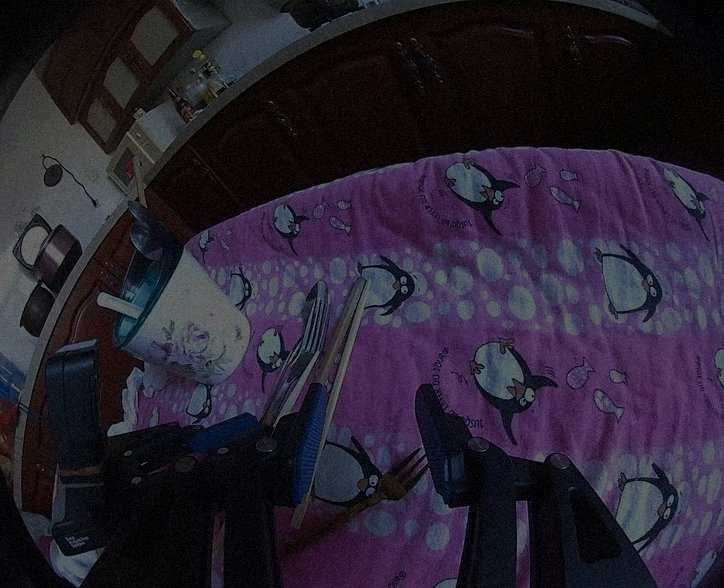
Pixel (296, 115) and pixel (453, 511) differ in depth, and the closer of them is pixel (453, 511).
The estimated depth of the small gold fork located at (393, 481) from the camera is 14.3 centimetres.
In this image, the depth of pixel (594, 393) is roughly 11.3 centimetres.
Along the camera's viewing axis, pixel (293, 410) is 19.7 centimetres out.
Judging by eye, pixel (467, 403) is 15.0 centimetres from the camera.
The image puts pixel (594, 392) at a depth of 11.4 centimetres.
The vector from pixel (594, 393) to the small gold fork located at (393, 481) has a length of 12.7 centimetres.
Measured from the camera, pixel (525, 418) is 12.9 centimetres away.
